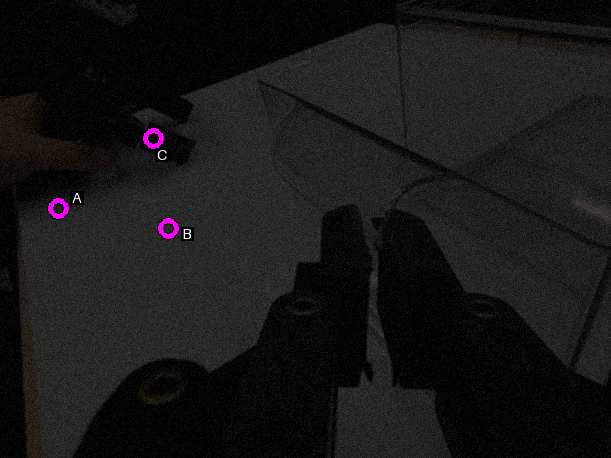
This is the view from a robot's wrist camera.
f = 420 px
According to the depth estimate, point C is 0.346 meters from the camera.
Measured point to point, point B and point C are 0.092 meters apart.
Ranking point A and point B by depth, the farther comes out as point A.
